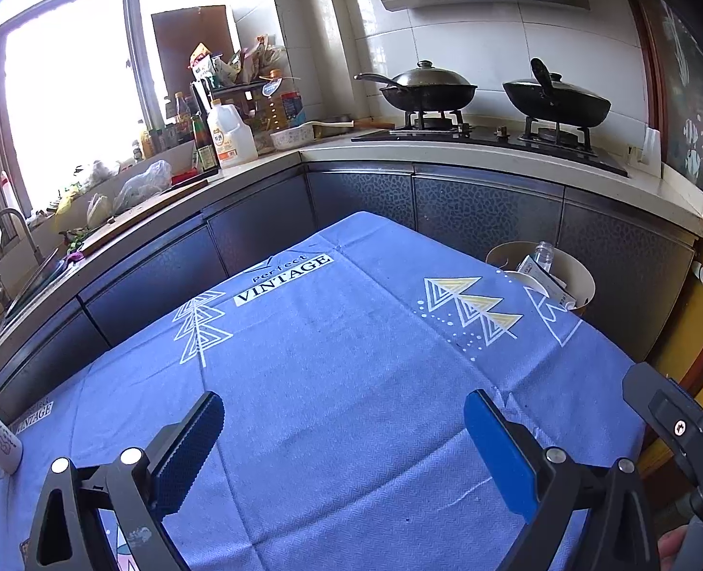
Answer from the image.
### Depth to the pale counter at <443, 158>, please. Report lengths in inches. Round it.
Approximately 24 in.

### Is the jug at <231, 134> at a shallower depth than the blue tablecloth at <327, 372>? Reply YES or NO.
NO

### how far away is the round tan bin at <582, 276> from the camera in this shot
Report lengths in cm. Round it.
42 cm.

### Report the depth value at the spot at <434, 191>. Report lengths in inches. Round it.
It's 27 in away.

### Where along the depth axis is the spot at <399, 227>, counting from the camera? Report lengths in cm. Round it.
The depth is 52 cm.

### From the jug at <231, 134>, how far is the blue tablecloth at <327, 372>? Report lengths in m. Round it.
Just about 0.90 m.

